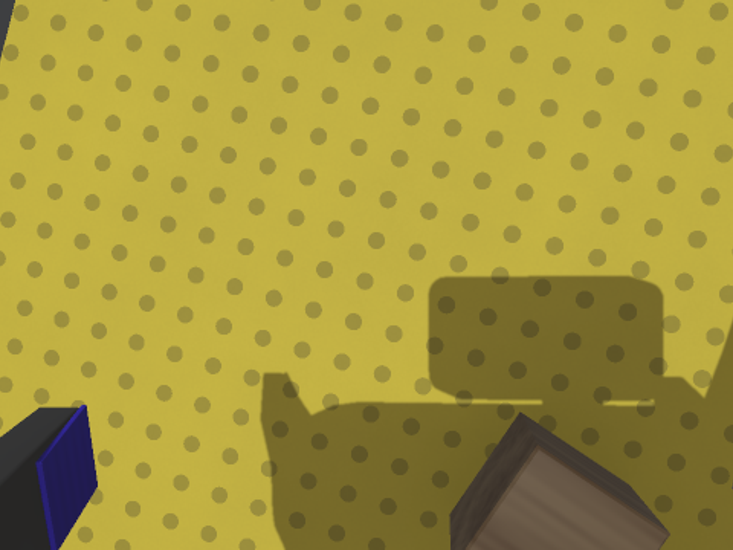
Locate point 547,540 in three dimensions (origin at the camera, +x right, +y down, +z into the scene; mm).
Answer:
(39, 57, 149)

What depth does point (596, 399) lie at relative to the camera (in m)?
0.180

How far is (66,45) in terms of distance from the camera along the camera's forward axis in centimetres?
19.3

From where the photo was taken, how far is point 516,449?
0.530ft

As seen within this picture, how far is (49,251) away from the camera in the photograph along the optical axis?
0.195 meters

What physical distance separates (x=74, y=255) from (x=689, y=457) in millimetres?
175

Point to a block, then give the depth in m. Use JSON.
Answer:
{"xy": [550, 500], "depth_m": 0.148}

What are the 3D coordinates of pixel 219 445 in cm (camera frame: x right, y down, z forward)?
(-4.1, 4.7, 19.1)

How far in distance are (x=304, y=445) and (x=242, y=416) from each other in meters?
0.019

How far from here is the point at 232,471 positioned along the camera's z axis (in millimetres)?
191

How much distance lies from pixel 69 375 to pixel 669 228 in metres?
0.168

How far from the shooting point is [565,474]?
14.8 cm

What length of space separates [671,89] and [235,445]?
0.490ft

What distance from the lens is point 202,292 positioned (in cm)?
19.0

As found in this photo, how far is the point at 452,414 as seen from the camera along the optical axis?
184mm
